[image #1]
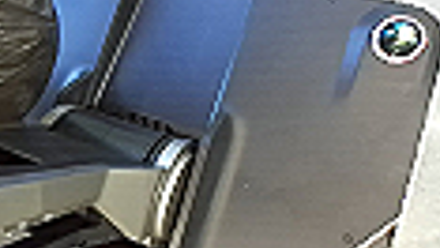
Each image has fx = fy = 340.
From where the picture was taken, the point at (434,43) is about 39 centimetres away.
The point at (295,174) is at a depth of 40 centimetres.
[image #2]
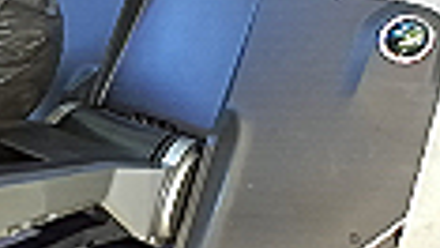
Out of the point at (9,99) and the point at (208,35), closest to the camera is the point at (9,99).
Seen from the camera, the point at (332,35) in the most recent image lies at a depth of 42 centimetres.
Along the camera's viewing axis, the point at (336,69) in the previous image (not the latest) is 41 centimetres out.
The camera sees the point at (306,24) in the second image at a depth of 43 centimetres.
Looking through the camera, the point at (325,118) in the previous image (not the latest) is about 40 centimetres away.
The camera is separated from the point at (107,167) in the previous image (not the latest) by 27 centimetres.
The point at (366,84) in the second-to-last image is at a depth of 40 centimetres.
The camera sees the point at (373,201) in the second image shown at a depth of 38 centimetres.
